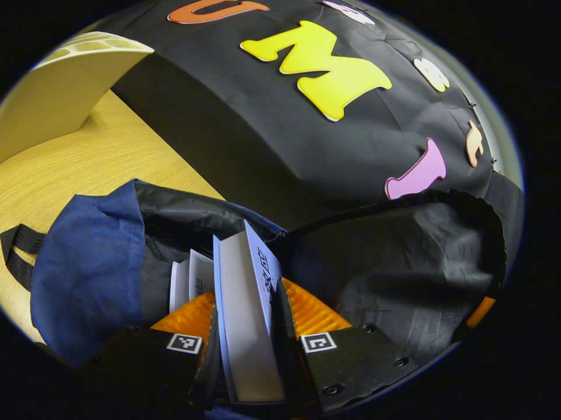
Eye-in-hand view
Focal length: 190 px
What's the z-distance of the pale blue book seen at 246,326 from the camera, in inches? Digits only.
3.4

Need the farther of pixel 235,342 and pixel 281,222 from the camera.
pixel 281,222

Camera distance of pixel 238,148, in inches? Digits only.
15.2

Estimate the camera's range to pixel 251,165. I need it in inches. Digits only.
16.0

Find the depth of pixel 340,205. I need it in inches. Digits only.
17.6

Pixel 169,87 is further than pixel 285,298 by how much, in inches? Digits only.
6.6

Please estimate how far the pale blue book seen at 246,326 lies from pixel 169,87. I need it in inches. Digits only.
20.1

If you measured straight from pixel 281,222 to pixel 285,298 with a ruler, what would you get, in inches? Digits only.
14.1

